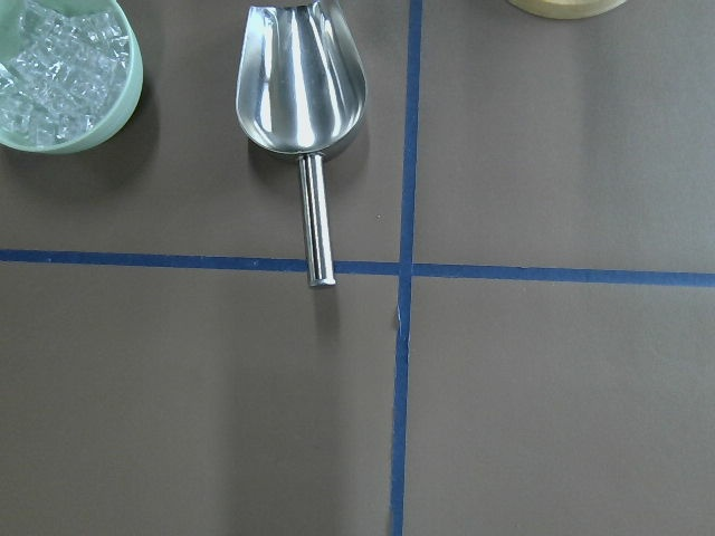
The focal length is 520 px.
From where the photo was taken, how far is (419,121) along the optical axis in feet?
1.35

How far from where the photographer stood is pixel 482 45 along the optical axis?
412 millimetres

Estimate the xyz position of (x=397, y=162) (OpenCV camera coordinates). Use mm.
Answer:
(30, -82, 409)

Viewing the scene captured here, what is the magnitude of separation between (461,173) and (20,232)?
1.187 feet

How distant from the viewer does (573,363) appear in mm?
388

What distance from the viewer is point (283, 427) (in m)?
0.40

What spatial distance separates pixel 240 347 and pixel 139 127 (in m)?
0.20

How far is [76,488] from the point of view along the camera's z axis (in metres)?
0.40

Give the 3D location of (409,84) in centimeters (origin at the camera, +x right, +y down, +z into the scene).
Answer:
(4.0, -14.6, 41.3)

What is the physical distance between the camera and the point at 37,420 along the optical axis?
409 millimetres

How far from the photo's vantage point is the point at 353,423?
0.40 meters

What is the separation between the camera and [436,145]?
408 mm

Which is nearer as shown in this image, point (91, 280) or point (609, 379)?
point (609, 379)

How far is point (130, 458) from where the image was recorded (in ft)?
1.32

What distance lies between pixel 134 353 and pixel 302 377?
5.32 inches

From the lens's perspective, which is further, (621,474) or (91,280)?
(91,280)

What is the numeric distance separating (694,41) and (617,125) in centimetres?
9.1

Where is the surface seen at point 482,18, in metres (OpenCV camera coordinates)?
(0.099, -0.199, 0.414)

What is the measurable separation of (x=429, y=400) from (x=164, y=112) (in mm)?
314

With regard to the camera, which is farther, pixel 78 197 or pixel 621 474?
pixel 78 197

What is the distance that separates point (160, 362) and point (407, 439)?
0.20m
